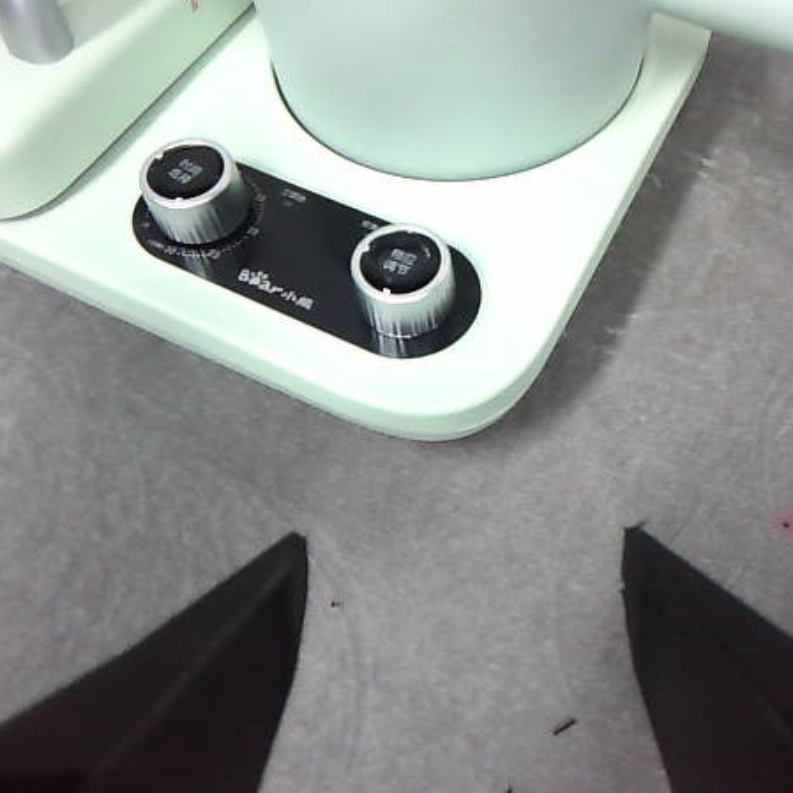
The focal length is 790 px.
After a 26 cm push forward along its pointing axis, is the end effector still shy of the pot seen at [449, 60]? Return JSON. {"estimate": false}
